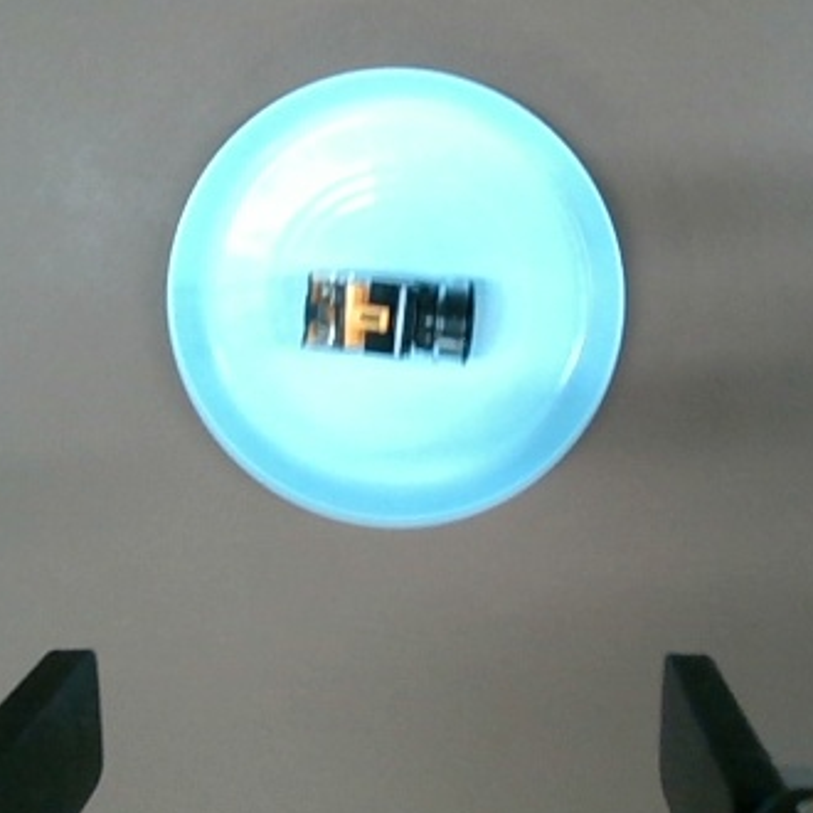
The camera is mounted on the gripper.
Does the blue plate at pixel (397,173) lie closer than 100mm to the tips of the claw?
No.

